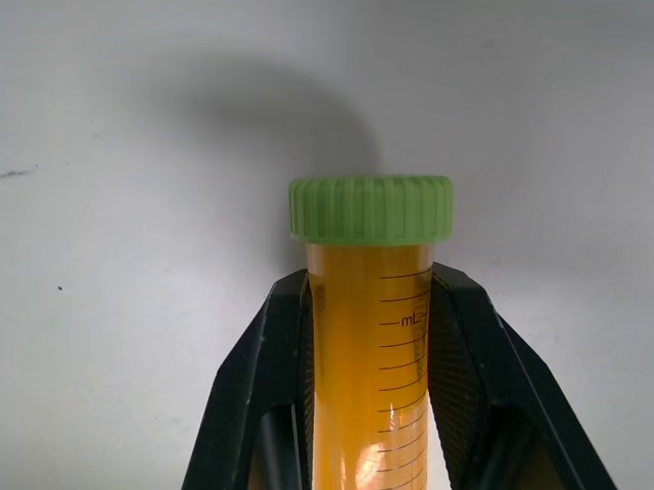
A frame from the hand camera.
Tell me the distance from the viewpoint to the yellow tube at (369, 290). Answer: 8.0 cm.
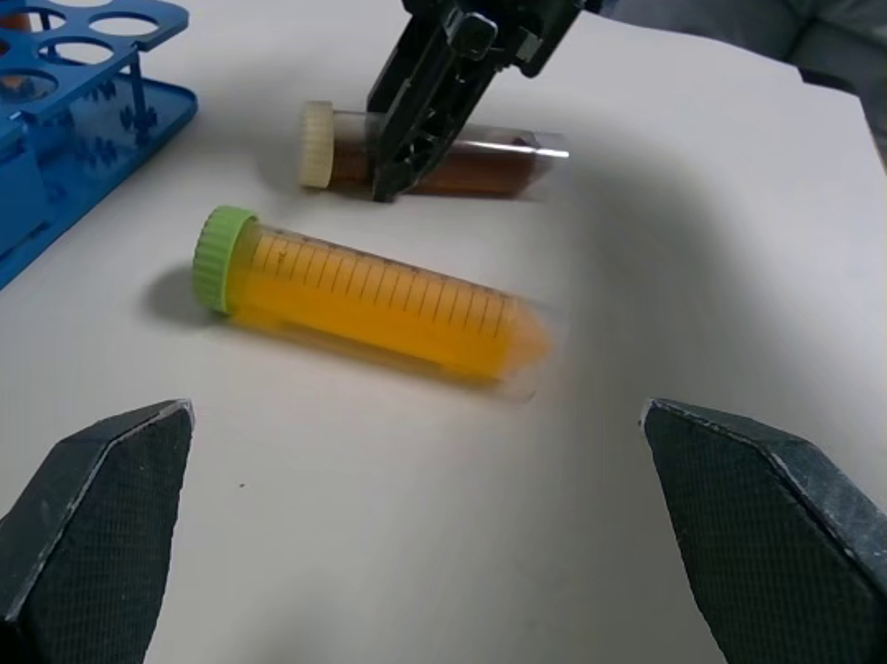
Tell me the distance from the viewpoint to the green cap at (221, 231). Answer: 19.6 cm.
